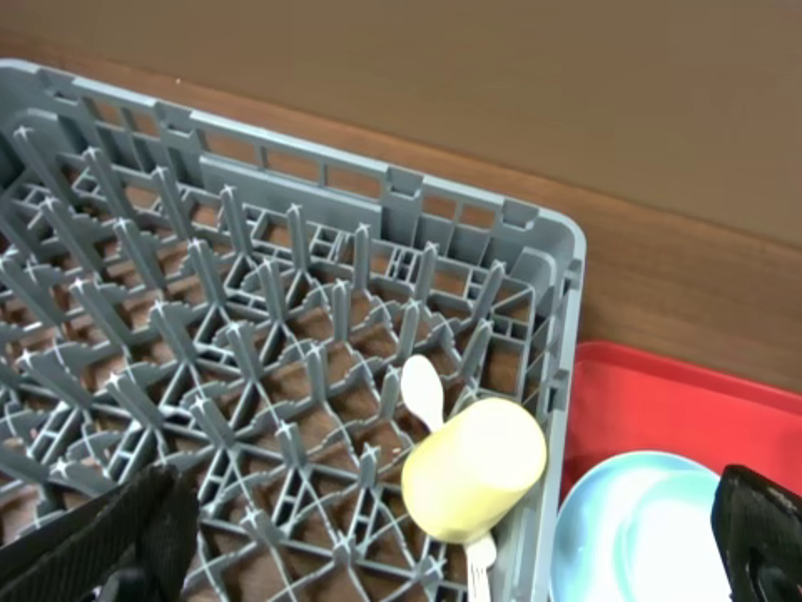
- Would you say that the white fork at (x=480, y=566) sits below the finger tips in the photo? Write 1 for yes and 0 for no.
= 1
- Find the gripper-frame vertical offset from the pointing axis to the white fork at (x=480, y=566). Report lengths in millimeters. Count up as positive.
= -242
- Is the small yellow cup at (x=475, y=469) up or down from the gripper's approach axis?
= down
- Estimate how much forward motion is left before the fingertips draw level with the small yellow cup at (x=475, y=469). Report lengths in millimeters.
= 161
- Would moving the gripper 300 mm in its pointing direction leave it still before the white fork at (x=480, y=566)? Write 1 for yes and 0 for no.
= 0
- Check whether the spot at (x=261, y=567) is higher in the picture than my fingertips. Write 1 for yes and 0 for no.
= 0
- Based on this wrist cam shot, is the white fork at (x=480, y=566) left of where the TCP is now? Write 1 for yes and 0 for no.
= 0
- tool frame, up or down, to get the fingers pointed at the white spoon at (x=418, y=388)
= down
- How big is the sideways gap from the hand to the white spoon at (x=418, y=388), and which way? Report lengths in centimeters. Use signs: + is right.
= -3
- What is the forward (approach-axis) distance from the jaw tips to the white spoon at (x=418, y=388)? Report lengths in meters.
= 0.27
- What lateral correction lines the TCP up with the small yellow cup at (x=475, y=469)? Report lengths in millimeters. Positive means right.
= 11
